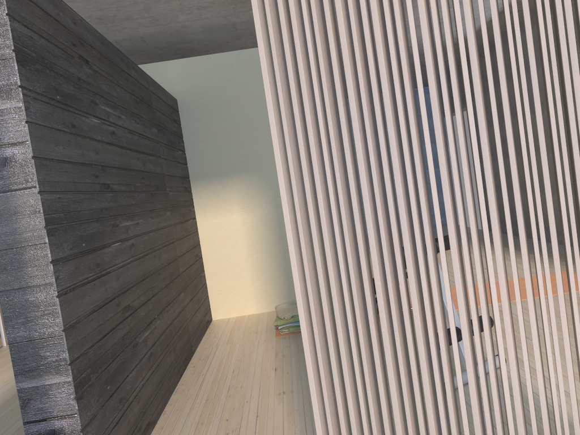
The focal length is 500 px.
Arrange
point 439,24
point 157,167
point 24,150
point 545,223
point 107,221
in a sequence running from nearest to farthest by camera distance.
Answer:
point 439,24 → point 24,150 → point 107,221 → point 157,167 → point 545,223

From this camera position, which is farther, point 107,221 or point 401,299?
point 107,221

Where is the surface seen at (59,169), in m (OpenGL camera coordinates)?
(-0.91, 0.19, -1.98)

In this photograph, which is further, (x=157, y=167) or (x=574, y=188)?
(x=157, y=167)

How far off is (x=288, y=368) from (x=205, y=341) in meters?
1.14

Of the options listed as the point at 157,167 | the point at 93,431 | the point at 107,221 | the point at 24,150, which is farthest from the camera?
the point at 157,167

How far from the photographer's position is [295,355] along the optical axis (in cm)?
347

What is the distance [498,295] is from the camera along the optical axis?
4.21m

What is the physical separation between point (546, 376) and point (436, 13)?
2.08 metres

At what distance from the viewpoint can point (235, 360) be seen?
3565 millimetres

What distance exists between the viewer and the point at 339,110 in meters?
1.28

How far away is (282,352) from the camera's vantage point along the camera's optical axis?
3598 mm

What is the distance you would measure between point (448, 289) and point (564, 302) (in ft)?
1.01

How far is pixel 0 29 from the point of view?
5.76 ft

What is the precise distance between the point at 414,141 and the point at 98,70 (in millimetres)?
1971

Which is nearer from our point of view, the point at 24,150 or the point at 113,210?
the point at 24,150

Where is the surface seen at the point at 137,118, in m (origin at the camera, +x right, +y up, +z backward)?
(-0.99, 0.64, -3.25)

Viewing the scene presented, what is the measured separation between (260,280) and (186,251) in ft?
3.18

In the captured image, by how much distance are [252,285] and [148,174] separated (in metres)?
1.90

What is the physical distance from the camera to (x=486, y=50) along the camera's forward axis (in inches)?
50.4

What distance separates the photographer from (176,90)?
4.76 metres

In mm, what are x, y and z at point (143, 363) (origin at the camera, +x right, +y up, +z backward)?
(-771, -765, -2635)

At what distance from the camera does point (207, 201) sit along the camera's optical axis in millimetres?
4820
